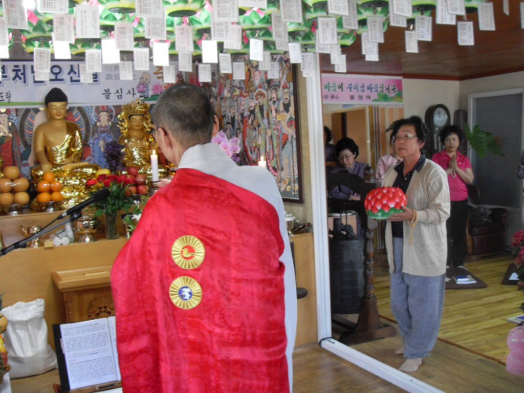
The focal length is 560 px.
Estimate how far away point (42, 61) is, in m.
2.68
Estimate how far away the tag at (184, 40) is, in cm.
240.0
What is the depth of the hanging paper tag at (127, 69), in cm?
388.2
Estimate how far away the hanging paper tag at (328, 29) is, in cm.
246.4
